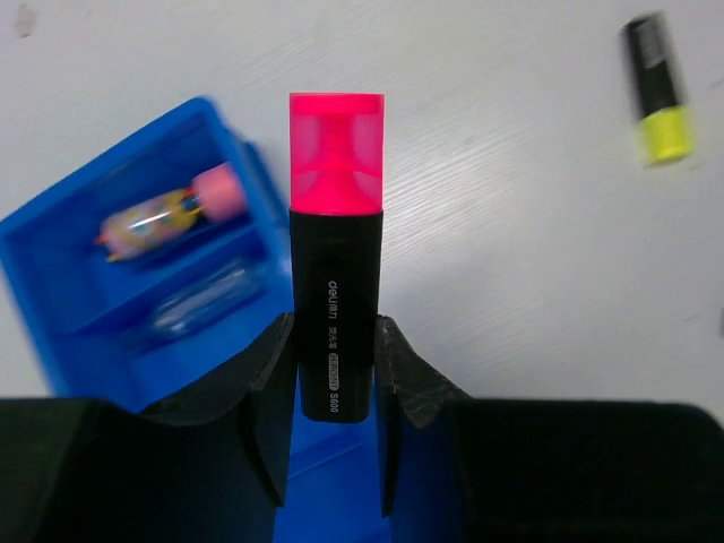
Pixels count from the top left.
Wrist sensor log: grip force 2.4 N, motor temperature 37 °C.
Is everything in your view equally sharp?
No, the item between my fingers is in focus, but the background is blurry.
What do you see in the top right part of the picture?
A blurry black object with a yellow end, which looks like a highlighter.
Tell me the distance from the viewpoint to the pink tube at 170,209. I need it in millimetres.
Looks like 337 millimetres.
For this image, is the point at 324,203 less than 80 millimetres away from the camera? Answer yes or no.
no
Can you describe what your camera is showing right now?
My dark gripper fingers are holding a black and pink highlighter above a light surface, with a blue divided tray holding a few small items on the left and a black and yellow object at the upper right.
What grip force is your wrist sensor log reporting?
The grip force is 2.4 N.
